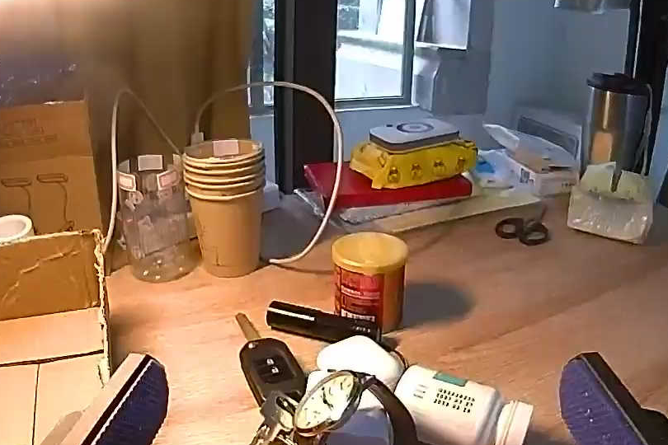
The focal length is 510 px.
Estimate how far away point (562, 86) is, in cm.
249.7
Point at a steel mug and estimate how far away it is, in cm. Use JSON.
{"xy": [613, 121], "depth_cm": 59.5}
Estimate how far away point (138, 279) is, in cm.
43.9
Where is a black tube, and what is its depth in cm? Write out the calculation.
Pixel: (321, 322)
Opposite edges: (265, 313), (384, 340)
Size in pixels = √((384 − 265)² + (340 − 313)²) = 122 px
Real size ≈ 9.3 cm
Depth = focal length × real size ÷ size in pixels = 510 × 9.3 ÷ 122 = 38.9 cm
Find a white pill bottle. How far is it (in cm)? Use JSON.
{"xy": [461, 409], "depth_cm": 25.6}
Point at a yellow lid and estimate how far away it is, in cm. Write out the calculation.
Pixel: (369, 249)
Opposite edges: (331, 252), (407, 252)
Size in pixels = 407 − 331 = 76 px
Real size ≈ 5.7 cm
Depth = focal length × real size ÷ size in pixels = 510 × 5.7 ÷ 76 = 38.2 cm
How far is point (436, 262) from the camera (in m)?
0.49
